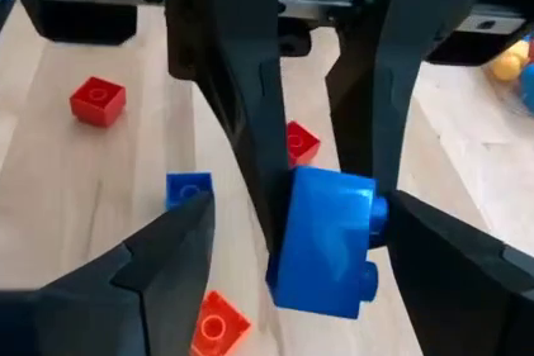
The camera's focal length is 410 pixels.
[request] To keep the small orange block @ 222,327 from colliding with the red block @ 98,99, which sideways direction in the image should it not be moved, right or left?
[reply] Left.
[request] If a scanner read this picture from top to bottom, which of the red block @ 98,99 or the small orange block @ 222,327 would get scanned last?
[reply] The small orange block.
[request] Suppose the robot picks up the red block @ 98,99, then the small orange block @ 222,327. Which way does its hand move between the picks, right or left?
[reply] Right.
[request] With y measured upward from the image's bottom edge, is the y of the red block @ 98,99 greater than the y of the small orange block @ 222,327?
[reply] Yes.
